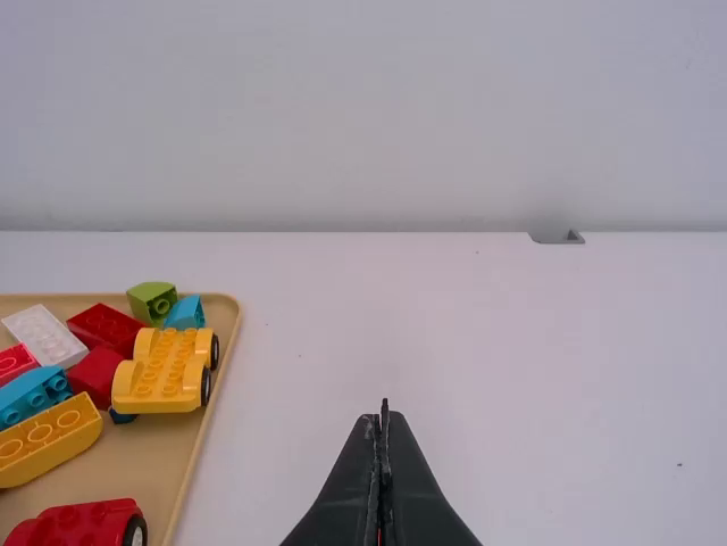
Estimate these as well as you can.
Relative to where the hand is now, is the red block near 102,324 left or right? Left
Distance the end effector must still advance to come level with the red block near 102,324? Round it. ~24 cm
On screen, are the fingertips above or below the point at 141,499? Above
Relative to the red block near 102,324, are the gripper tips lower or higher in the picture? Lower
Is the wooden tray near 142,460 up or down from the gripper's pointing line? Down
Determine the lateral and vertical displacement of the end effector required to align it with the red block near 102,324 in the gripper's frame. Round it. Left by 22 cm and down by 12 cm
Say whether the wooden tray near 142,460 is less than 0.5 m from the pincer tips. Yes
